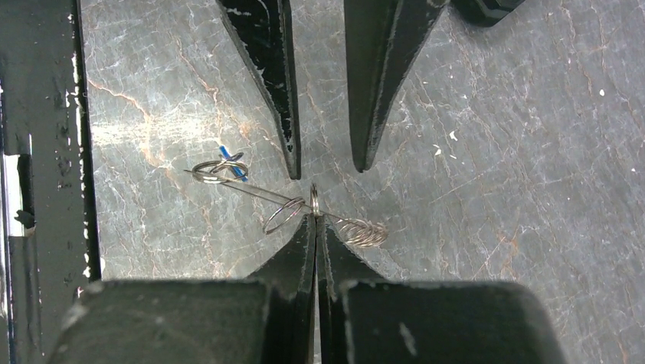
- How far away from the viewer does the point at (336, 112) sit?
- Somewhere near 33.1 centimetres.
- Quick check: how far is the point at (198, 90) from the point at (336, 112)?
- Around 13.3 centimetres.
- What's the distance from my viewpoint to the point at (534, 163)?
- Roughly 36.6 centimetres from the viewpoint.
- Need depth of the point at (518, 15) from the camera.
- 37.7 centimetres, roughly.
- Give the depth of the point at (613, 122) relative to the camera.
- 38.9 centimetres.
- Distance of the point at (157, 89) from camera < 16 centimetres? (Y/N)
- N.
